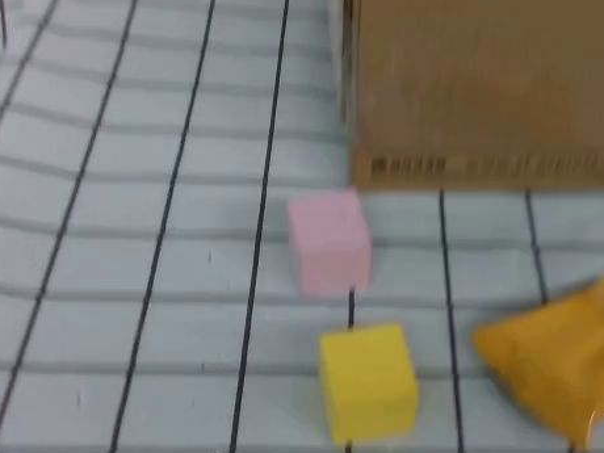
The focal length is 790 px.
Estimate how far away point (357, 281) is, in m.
0.387
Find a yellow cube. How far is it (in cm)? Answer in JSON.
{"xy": [369, 385], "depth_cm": 31.8}
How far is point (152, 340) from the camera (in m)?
0.364
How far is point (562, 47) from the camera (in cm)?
36.2
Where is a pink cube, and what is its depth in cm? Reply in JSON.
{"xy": [328, 229], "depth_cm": 36.9}
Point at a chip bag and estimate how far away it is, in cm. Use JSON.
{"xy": [579, 359], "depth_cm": 34.3}
